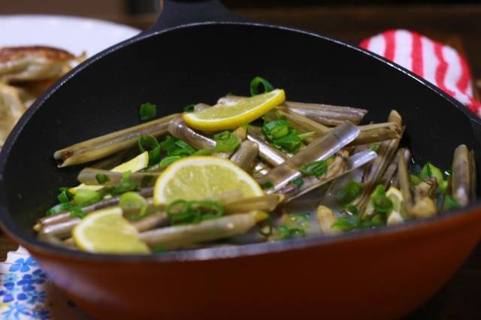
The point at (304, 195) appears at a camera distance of 24.2 inches.
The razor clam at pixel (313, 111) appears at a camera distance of 26.9 inches.
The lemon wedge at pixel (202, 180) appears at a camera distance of 23.2 inches.
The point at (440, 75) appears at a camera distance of 32.3 inches.
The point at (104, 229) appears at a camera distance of 21.7 inches.
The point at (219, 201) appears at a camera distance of 22.1 inches.
